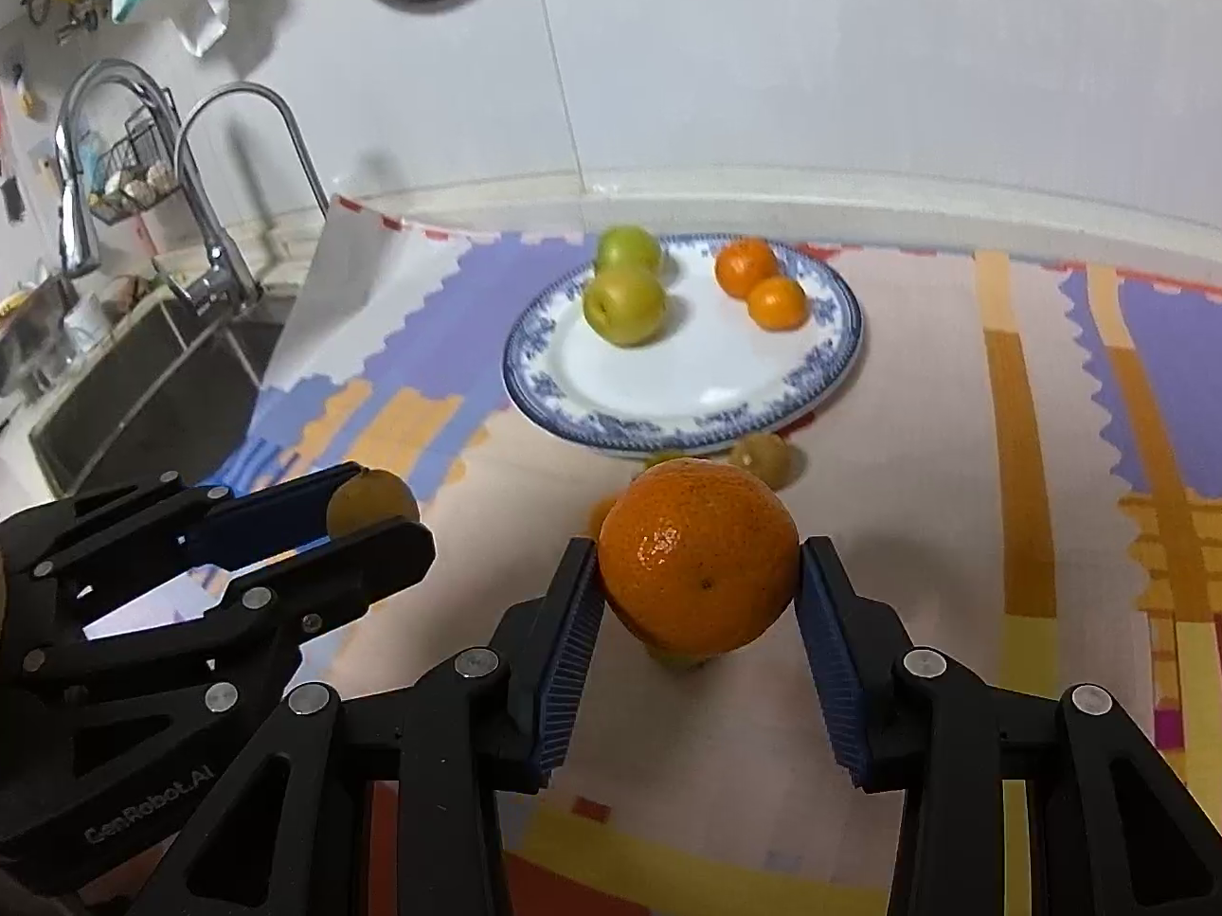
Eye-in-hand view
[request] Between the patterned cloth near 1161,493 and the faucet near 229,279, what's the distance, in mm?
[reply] About 896 millimeters.
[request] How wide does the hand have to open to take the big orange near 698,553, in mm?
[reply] About 39 millimeters.
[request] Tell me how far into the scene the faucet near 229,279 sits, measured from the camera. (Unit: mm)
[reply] About 540 millimeters.
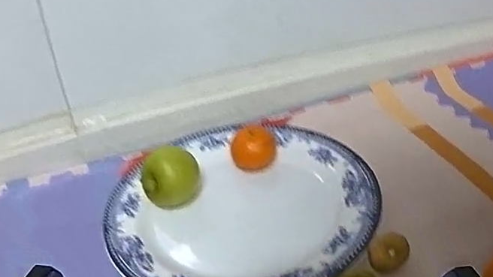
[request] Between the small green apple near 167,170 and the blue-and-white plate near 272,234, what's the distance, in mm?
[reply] About 95 millimeters.
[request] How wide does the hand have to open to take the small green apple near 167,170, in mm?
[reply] About 48 millimeters.
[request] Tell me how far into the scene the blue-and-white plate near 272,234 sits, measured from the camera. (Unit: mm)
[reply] About 341 millimeters.
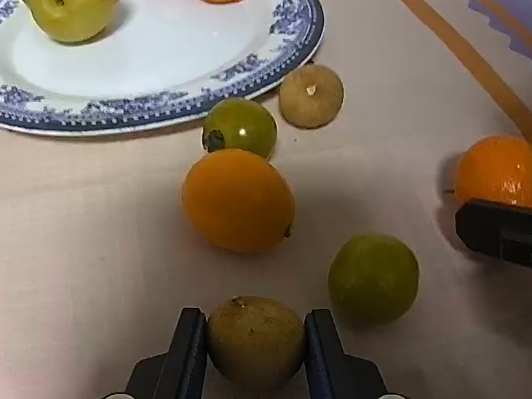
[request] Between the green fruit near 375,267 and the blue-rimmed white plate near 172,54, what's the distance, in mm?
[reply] About 156 millimeters.
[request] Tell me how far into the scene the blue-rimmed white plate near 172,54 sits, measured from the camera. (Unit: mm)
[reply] About 221 millimeters.
